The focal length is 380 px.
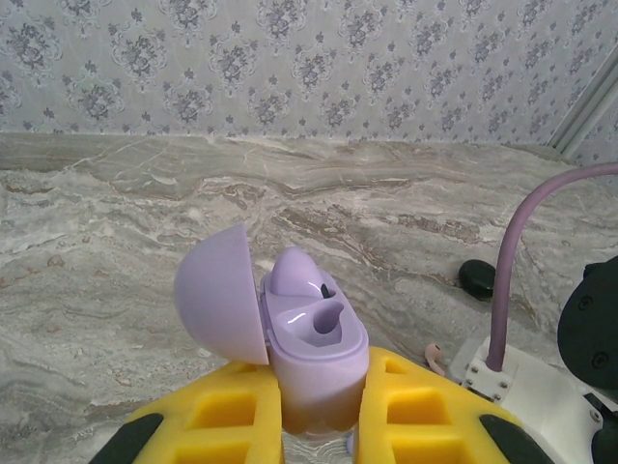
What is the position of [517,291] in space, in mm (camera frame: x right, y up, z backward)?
(243, -70, -449)

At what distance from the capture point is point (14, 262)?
1.109 feet

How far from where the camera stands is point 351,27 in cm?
52.9

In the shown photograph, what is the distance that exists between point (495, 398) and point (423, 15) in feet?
1.770

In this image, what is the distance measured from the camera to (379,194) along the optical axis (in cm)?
53.5

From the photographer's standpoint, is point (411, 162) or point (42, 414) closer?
point (42, 414)

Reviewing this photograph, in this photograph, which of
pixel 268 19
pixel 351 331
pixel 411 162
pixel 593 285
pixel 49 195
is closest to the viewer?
pixel 351 331

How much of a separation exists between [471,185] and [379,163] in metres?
0.155

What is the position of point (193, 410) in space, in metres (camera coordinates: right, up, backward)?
(-0.020, -0.030, -0.064)

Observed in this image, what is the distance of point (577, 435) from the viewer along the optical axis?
193mm

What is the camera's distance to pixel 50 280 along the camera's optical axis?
1.092 feet

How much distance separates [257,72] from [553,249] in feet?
1.592

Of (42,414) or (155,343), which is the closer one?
(42,414)

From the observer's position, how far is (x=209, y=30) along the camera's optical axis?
0.477 m

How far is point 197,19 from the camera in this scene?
1.524 feet

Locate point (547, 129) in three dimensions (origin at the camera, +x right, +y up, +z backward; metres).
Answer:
(0.502, 0.222, -0.804)

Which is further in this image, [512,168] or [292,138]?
[512,168]

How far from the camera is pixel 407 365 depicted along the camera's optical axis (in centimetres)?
7.8

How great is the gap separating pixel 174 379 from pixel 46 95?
406mm

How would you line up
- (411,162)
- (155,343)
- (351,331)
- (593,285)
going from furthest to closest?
(411,162), (155,343), (593,285), (351,331)

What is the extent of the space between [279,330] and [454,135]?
744 millimetres

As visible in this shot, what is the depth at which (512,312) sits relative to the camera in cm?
42.2

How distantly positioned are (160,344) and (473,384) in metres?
0.240
